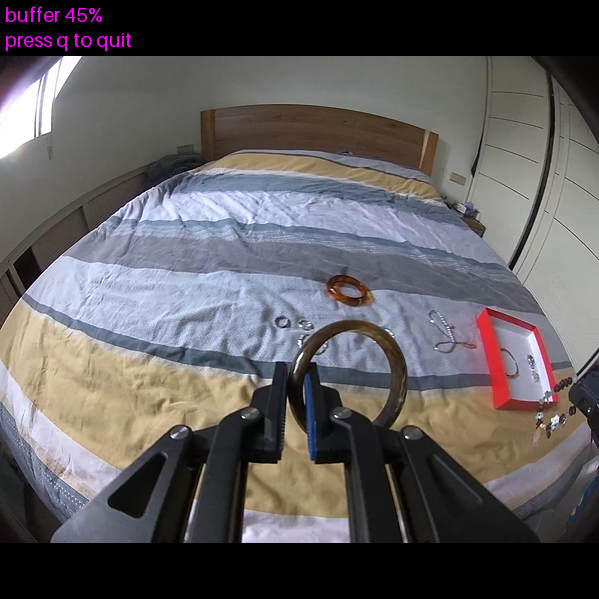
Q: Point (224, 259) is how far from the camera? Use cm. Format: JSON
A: {"answer_cm": 46.6}
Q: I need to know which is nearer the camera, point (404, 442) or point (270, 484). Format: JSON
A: {"answer": "point (404, 442)"}
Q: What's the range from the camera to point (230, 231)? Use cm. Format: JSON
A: {"answer_cm": 56.5}
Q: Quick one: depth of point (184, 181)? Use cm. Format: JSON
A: {"answer_cm": 101.5}
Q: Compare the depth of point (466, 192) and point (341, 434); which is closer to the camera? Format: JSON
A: {"answer": "point (341, 434)"}
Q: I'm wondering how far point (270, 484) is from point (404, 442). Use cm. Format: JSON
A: {"answer_cm": 19.9}
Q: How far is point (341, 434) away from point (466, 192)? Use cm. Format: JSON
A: {"answer_cm": 239.1}
